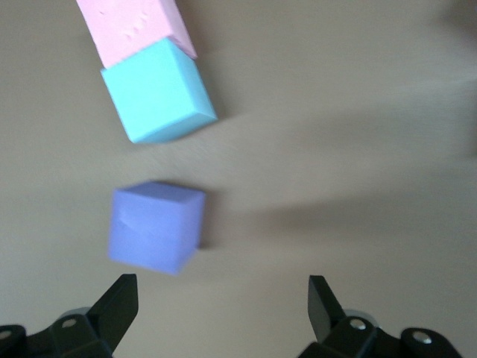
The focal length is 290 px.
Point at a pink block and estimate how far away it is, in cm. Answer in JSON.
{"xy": [124, 26], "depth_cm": 21.8}
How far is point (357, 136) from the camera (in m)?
0.252
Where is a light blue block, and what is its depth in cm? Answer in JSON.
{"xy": [158, 92], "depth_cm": 21.5}
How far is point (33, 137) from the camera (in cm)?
30.5
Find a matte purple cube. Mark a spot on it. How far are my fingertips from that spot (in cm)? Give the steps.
Where the fingertips would meet: at (222, 291), depth ≈ 16.4 cm
Matte purple cube: at (156, 219), depth ≈ 22.8 cm
Ahead = object depth − fingertip depth = 22.8 − 16.4 = 6.4 cm
Right of the fingertips ≈ -5.6 cm
Down from the fingertips ≈ -3.3 cm
Total distance = √(ahead² + right² + down²) = √(6.4² + (-5.6)² + (-3.3)²) = 9.1 cm
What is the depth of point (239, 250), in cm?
28.2
